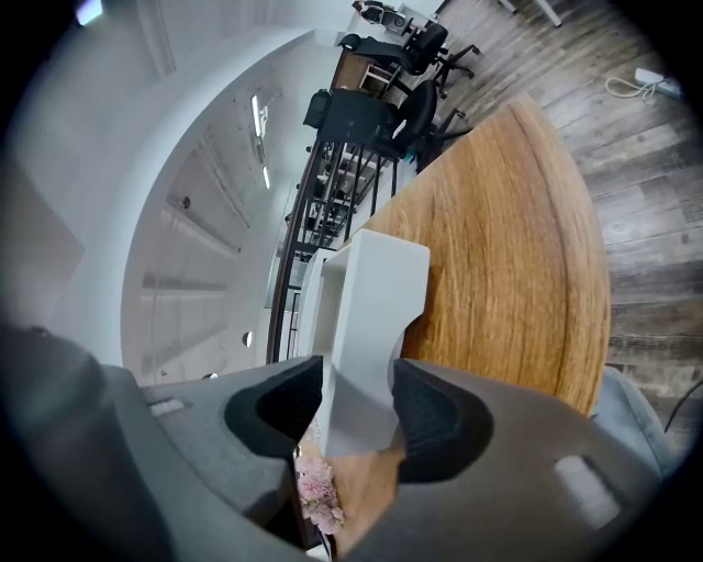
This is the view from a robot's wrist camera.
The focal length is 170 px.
1. Tell me if pixel [337, 296] is farther away than pixel [357, 221].
No
2. Which is farther away in this picture, pixel [222, 192] or pixel [466, 186]? Reply in plain English.
I think pixel [222, 192].
3. How far away from the viewer does pixel [236, 270] sit? Reply in plain English.
Somewhere near 4.84 meters.
4. Of pixel [346, 191] and pixel [500, 352], which has the smaller depth? Reply in plain English.
The nearer one is pixel [500, 352].
5. What is the Euclidean distance between pixel [346, 191] and pixel [357, 221]? Reply in plain English.
It comes to 0.73 meters.
